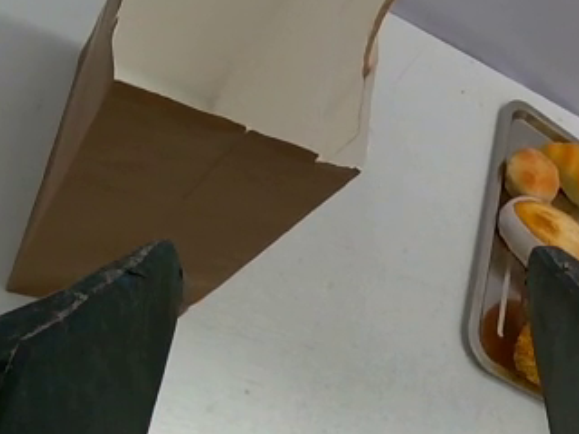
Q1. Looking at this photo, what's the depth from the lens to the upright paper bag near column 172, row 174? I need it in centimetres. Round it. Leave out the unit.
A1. 33

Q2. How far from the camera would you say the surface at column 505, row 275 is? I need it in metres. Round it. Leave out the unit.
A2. 0.70

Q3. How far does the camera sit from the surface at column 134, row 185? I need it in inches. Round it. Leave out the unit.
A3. 14

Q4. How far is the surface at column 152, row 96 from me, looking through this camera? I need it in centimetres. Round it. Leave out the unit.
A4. 28

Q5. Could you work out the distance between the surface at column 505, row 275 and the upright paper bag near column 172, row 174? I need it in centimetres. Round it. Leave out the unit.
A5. 46

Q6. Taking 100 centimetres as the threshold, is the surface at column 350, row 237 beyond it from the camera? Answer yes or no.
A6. no

